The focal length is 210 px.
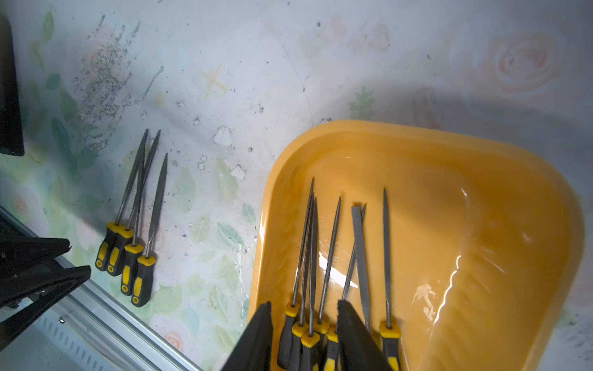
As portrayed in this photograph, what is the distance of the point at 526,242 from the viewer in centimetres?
12.8

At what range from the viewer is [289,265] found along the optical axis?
198 millimetres

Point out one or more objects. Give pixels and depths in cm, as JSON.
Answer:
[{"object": "orange storage box", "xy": [450, 224], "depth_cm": 16.8}]

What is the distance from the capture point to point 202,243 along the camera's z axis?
0.755ft

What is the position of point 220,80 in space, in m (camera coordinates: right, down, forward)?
(-0.075, -0.099, 0.199)

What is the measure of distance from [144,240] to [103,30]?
0.215m

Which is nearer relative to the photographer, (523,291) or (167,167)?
(523,291)

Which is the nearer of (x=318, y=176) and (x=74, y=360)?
(x=318, y=176)

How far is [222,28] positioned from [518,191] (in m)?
0.255

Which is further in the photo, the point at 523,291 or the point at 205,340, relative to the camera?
the point at 205,340

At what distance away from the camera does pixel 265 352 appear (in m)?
0.079

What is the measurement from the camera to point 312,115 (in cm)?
18.5

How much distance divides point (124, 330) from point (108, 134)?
23.8 centimetres

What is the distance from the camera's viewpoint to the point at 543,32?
0.468ft

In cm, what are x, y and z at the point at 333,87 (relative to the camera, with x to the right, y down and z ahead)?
(3.0, -8.3, 17.7)

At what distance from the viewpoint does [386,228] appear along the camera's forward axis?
0.586 ft

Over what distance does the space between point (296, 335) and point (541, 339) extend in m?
0.164

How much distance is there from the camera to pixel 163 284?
25.2cm
